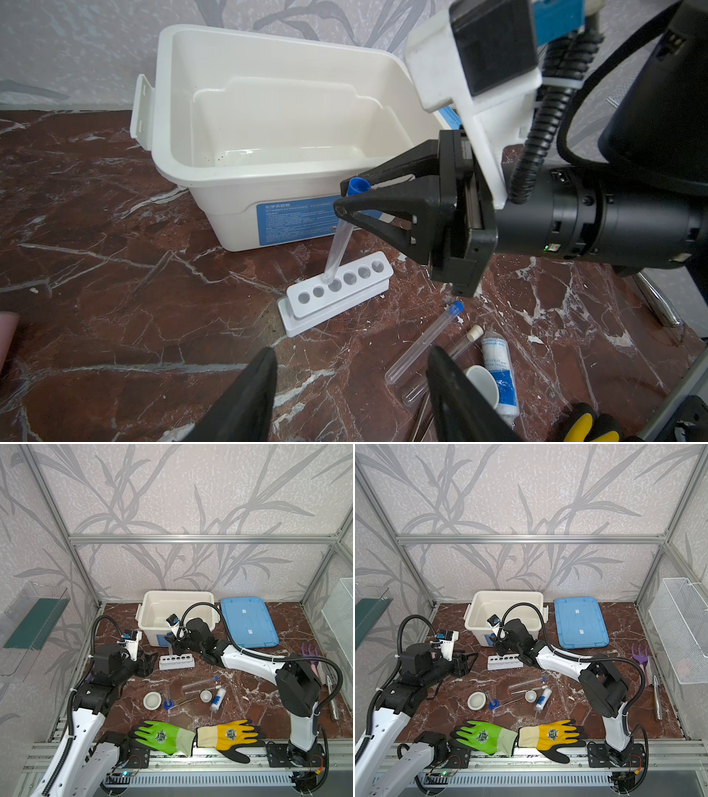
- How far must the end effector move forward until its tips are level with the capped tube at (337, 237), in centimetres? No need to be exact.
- 14 cm.
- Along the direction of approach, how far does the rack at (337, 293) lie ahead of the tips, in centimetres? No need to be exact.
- 17 cm.
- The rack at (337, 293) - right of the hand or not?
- No.
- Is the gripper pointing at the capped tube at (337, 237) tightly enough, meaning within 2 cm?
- No.
